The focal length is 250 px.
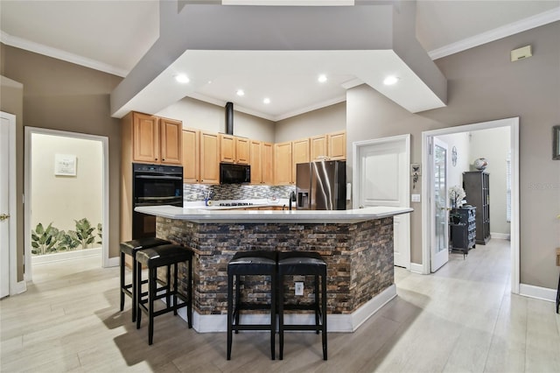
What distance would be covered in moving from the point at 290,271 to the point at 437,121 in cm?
312

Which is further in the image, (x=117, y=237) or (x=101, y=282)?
(x=117, y=237)

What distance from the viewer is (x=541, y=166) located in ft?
9.13

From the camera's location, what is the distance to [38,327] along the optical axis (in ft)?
7.43

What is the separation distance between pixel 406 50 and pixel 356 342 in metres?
2.63

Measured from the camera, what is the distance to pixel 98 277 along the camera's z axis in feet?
11.7

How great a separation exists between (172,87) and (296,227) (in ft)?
7.28

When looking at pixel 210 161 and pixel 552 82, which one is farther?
pixel 210 161

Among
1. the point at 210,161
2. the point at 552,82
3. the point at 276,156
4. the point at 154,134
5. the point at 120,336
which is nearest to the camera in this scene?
the point at 120,336

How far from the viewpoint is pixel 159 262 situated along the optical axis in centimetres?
207

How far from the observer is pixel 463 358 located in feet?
5.97

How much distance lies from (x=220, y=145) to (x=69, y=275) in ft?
10.4

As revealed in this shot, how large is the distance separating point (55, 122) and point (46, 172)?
5.35ft

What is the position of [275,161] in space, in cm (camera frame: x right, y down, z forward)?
(-12, -61, 611)

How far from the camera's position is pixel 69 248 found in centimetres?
464

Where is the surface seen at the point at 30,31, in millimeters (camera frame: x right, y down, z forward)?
(-3092, -1922, 3096)

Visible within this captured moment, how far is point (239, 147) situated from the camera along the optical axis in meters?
5.45

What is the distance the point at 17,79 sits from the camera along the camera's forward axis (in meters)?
3.26

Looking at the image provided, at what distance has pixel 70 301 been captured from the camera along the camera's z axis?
110 inches

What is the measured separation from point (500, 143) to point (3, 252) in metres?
9.57

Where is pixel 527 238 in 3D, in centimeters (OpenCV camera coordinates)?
(284, 60, 288)

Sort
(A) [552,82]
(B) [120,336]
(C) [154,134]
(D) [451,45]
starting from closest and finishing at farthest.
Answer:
(B) [120,336], (A) [552,82], (D) [451,45], (C) [154,134]

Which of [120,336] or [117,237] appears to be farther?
[117,237]
